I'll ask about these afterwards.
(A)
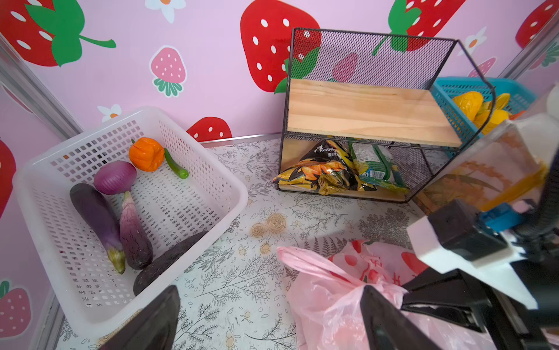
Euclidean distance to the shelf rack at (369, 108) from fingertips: 37 cm
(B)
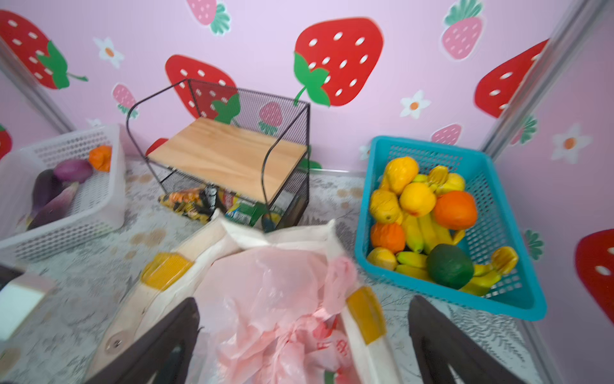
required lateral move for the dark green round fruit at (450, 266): right
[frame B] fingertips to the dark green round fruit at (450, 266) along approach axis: 19 cm
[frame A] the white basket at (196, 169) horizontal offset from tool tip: left by 15 cm
